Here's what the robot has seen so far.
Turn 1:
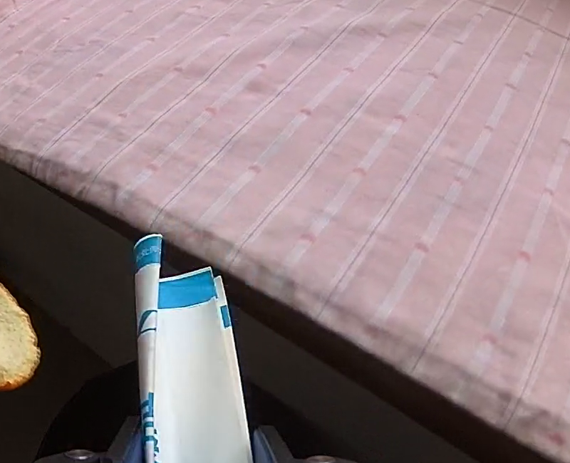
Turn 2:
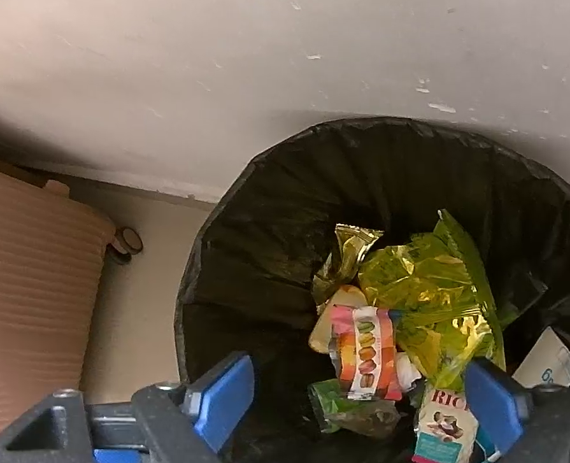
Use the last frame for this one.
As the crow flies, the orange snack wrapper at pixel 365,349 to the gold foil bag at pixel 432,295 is 6 cm.
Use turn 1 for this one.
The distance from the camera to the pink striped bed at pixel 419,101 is 29 cm.
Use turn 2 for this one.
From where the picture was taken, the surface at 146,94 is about 34 cm away.
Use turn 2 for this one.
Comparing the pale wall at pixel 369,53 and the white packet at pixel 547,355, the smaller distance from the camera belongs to the pale wall.
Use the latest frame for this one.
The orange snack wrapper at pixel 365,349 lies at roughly 33 cm from the camera.
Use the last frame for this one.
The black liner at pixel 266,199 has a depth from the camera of 33 cm.
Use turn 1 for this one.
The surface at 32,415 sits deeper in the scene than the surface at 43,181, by 53 cm.
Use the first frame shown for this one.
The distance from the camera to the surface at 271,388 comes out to 43 cm.
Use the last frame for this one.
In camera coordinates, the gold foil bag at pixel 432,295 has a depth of 34 cm.
